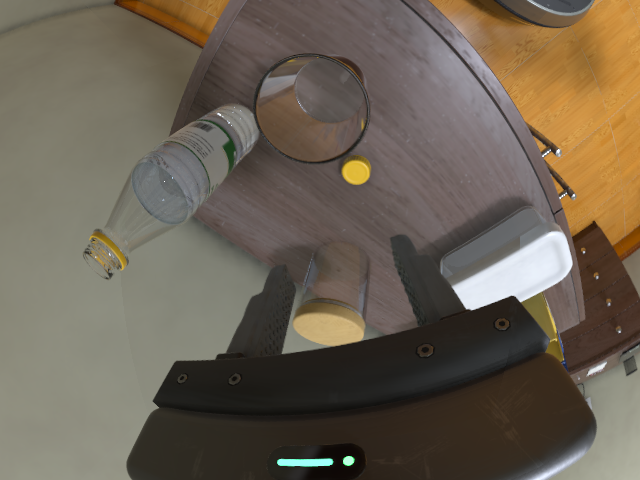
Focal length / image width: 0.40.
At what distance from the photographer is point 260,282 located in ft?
1.370

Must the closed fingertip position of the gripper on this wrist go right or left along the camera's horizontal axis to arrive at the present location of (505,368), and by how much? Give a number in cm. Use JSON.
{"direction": "right", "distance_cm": 2.7}

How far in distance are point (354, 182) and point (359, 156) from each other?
2.9 centimetres

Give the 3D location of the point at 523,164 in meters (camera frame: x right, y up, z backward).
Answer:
(0.229, 0.085, -0.215)

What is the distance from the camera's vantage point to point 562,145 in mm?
736

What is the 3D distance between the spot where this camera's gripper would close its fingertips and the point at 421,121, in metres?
0.173

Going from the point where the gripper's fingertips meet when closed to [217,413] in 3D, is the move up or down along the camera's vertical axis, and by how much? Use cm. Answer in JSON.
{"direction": "down", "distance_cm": 3.1}

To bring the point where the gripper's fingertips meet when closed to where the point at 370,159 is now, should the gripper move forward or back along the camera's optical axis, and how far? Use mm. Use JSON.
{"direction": "forward", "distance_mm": 111}

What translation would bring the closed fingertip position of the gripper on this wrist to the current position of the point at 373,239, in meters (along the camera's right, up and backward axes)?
(0.060, 0.016, -0.190)

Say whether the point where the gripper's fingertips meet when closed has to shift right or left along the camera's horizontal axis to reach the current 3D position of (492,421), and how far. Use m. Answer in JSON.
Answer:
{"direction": "right", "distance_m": 0.018}

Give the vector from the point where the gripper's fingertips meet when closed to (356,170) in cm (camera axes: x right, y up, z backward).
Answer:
(2.6, 8.8, -11.0)

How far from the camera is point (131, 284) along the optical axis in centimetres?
27.9

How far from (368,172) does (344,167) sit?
0.026m

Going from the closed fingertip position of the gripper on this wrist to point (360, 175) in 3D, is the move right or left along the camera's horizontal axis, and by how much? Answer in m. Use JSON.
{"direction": "right", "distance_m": 0.031}

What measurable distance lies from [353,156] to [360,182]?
0.097 ft

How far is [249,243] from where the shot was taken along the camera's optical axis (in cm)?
40.0

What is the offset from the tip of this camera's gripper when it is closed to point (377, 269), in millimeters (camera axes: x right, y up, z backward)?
(75, -30, -230)

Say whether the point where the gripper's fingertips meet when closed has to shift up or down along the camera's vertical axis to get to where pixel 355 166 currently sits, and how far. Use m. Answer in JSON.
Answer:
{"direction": "up", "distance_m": 0.092}

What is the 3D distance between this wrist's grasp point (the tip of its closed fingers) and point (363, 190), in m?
0.163

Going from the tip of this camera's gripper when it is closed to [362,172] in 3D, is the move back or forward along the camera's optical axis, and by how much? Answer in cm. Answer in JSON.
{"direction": "forward", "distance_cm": 11.0}
